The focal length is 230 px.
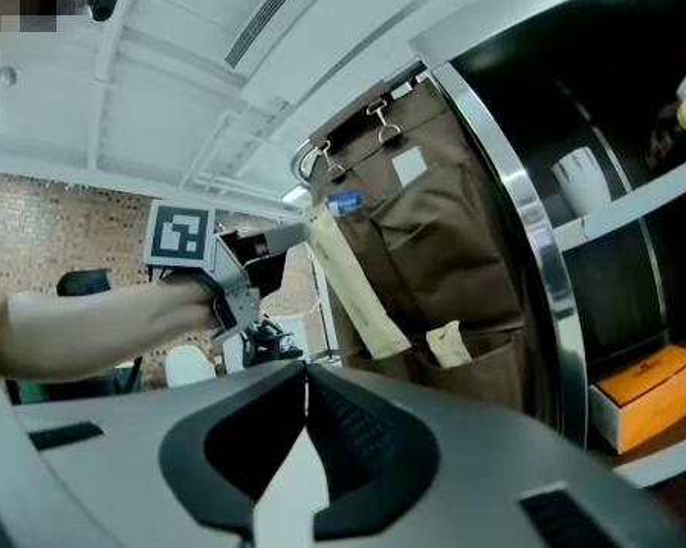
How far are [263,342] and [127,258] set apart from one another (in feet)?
5.555

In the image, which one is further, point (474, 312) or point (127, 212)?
point (127, 212)

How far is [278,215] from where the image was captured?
11.262 feet

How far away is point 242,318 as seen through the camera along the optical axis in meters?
0.228

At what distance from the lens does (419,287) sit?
0.267 metres

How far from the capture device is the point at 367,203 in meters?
0.318

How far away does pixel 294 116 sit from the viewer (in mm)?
1979

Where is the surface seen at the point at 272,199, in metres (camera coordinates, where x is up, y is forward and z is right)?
(1.098, 3.161, -1.025)

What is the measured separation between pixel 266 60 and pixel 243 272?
1931 millimetres

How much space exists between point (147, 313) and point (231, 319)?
85 mm

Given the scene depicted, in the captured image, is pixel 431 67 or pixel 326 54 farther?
pixel 326 54

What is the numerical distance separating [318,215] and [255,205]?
3.262 m

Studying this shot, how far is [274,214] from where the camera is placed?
11.059 feet

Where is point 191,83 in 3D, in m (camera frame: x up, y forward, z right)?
(1.658, 1.338, -1.288)

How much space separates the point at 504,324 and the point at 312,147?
1.257 ft

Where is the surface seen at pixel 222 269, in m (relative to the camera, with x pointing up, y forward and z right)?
(0.002, 0.202, -0.114)

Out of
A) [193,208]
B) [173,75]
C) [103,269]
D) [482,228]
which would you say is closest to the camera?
[193,208]

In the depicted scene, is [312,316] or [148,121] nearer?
[148,121]

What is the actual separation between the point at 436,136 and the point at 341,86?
222.5 cm

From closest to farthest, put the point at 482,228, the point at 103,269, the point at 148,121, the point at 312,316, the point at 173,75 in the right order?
1. the point at 482,228
2. the point at 103,269
3. the point at 173,75
4. the point at 148,121
5. the point at 312,316

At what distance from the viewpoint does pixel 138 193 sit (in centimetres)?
194.4

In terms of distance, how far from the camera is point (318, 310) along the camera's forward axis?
355.5 cm

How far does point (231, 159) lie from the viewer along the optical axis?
7.770 feet
